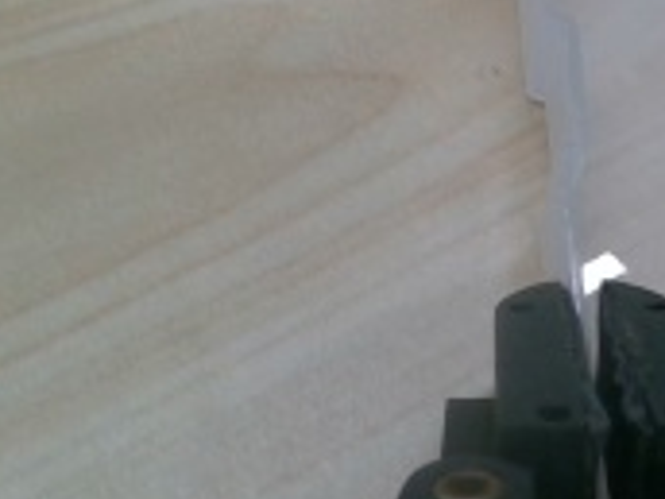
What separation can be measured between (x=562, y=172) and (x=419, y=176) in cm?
2.2

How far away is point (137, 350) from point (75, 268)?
0.049 ft

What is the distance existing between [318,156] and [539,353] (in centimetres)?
5.8

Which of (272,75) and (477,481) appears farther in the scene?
(272,75)

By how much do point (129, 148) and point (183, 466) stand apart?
0.158ft

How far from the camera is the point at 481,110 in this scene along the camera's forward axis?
134mm

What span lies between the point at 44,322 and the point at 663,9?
0.366 ft

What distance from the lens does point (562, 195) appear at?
0.13 m

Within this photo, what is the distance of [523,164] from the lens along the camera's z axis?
0.425ft

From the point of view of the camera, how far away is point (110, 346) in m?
0.12

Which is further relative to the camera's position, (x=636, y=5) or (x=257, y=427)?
(x=636, y=5)

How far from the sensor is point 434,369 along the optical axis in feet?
0.38

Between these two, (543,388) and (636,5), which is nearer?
(543,388)

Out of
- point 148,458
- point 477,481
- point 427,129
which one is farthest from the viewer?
point 427,129

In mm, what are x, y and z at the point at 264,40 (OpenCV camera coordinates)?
(-10, -33, 141)

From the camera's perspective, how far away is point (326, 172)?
129mm

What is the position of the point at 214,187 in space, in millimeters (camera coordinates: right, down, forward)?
(-16, -9, 128)

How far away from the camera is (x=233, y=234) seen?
125 millimetres

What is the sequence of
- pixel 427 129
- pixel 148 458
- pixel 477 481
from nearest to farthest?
pixel 477 481
pixel 148 458
pixel 427 129

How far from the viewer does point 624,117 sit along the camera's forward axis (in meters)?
0.13

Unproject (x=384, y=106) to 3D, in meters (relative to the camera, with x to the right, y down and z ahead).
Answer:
(0.009, -0.022, 0.135)

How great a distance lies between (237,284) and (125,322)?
1.5 centimetres

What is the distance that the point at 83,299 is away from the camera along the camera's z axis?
12.1cm
